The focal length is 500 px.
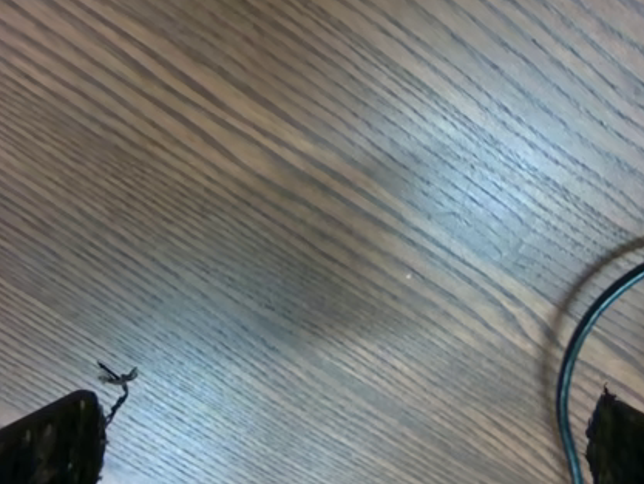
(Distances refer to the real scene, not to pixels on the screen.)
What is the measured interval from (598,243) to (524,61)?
7.8cm

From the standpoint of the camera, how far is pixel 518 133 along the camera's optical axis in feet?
0.612

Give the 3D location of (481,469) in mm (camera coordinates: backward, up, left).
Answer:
(-218, -101, -71)

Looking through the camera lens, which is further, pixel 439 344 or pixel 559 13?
pixel 439 344

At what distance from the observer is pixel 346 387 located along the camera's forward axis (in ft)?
0.691

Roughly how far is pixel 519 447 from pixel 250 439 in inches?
4.64

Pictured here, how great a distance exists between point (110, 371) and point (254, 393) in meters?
0.059

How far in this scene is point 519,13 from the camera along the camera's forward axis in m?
0.178

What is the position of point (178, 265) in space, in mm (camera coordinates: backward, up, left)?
(-201, -9, 56)

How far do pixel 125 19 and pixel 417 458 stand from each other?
21.0 cm

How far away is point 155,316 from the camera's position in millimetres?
206

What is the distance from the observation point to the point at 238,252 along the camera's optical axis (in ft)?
0.654

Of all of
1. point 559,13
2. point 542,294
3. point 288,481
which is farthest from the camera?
point 288,481

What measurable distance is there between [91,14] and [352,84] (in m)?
0.095

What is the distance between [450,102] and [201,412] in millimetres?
161

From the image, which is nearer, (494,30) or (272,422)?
(494,30)

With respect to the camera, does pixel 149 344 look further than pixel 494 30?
Yes

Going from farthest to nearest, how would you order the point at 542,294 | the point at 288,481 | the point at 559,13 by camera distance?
the point at 288,481, the point at 542,294, the point at 559,13

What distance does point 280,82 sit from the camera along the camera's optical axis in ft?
0.607

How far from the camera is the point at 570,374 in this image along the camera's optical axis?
0.204 meters

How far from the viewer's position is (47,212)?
19.8 centimetres

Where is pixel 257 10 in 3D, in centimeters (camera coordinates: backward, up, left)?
(-18.0, 8.2, 2.3)

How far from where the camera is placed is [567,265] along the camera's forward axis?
0.197 meters
